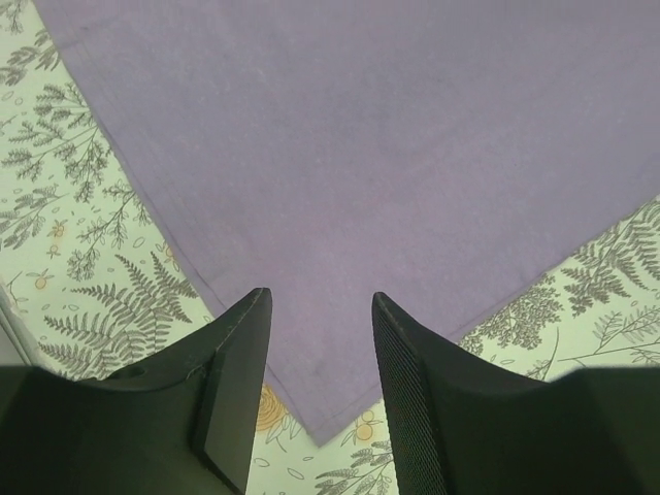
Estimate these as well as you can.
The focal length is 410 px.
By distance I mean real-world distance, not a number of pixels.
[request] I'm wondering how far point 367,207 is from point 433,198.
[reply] About 48 mm, straight-line.
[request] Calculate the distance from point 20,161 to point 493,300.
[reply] That's roughly 376 mm.
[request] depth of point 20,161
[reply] It's about 318 mm away.
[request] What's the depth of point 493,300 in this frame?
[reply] Estimated at 279 mm.
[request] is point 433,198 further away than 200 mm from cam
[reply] Yes
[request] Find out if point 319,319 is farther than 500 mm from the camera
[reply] No
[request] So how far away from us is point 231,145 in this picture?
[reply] Roughly 306 mm from the viewpoint.
